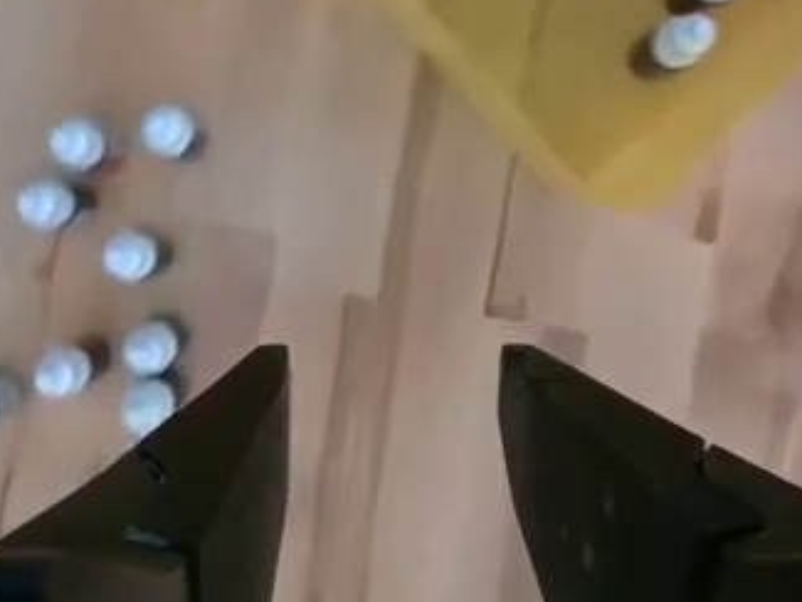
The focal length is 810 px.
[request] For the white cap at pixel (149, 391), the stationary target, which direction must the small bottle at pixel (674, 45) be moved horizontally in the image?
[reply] Left.
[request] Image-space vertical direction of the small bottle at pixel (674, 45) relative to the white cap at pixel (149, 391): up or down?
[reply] Up.
